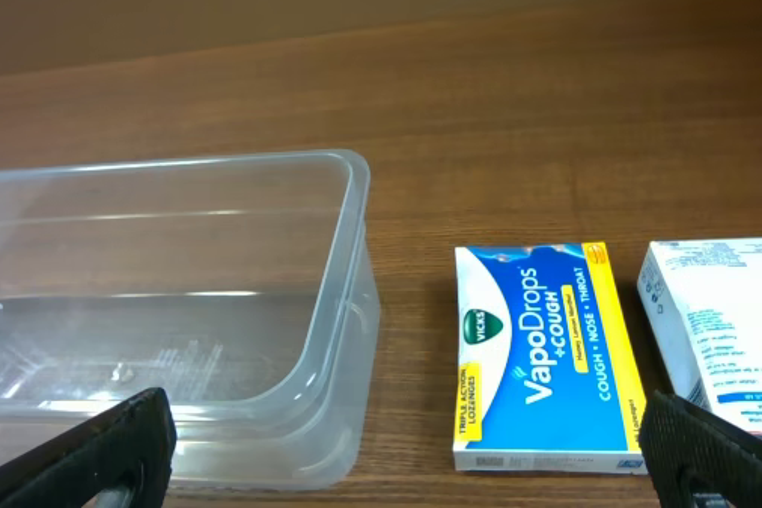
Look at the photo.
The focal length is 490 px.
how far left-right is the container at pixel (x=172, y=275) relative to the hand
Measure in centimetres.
The sideways correction needed to align the end effector with the container at pixel (x=172, y=275) is 15.7 cm left.
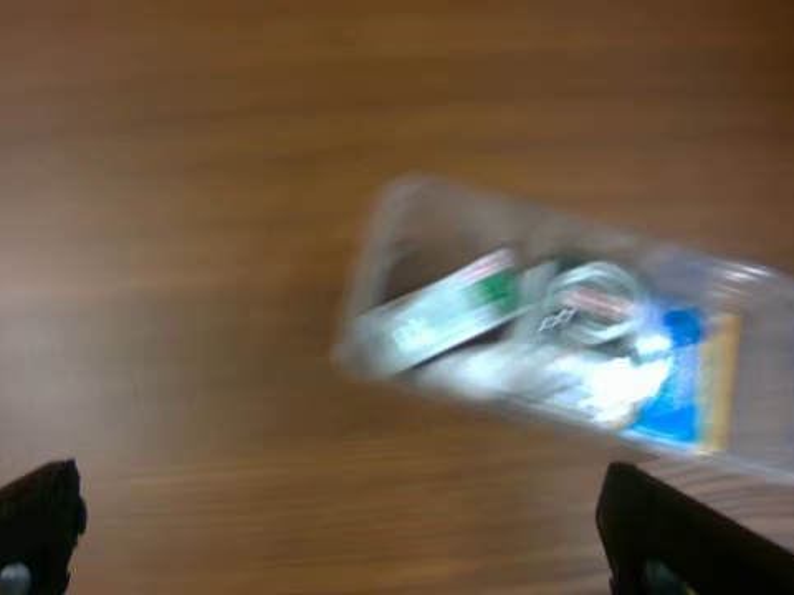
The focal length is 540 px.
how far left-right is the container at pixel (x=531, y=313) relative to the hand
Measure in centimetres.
The sideways correction needed to align the end effector with the container at pixel (x=531, y=313) is 13.9 cm right.
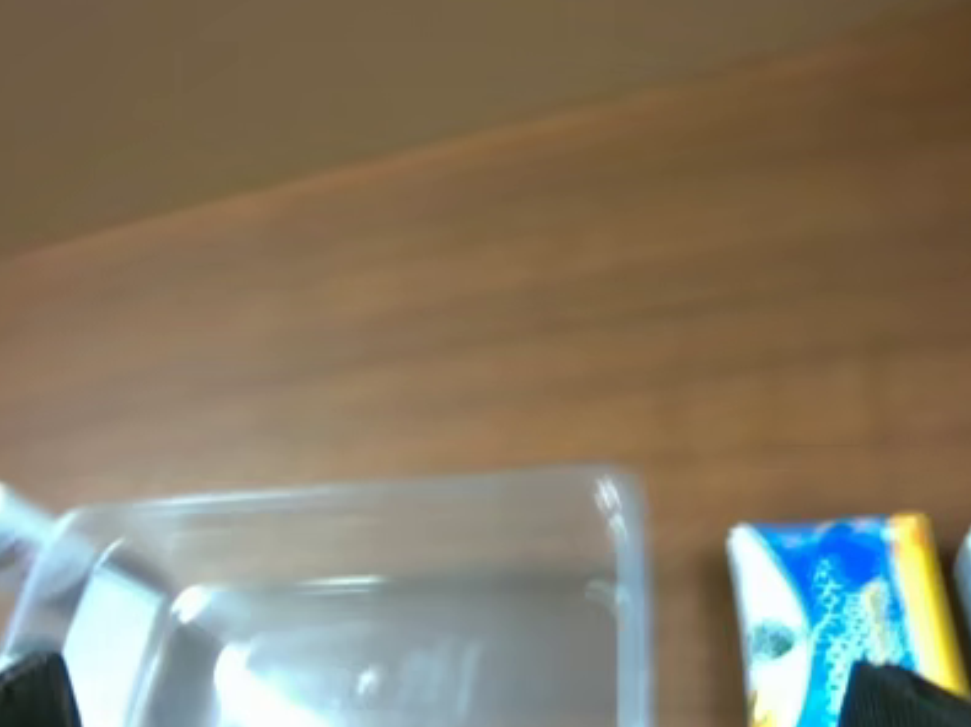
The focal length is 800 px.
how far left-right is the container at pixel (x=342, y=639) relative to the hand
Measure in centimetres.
The sideways correction needed to align the end effector with the container at pixel (x=342, y=639) is 7.9 cm left.
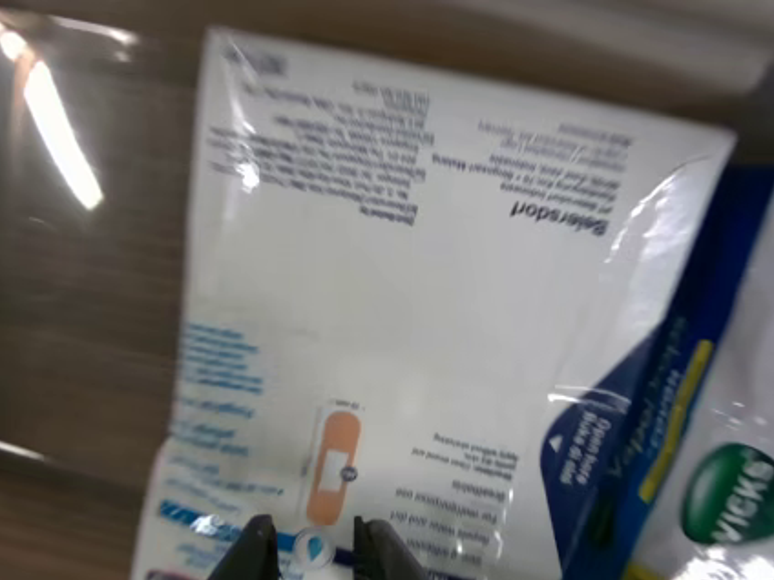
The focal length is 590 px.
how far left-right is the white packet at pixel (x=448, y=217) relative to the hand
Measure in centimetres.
The sideways correction needed to align the end effector with the white packet at pixel (x=448, y=217) is 1.9 cm right.
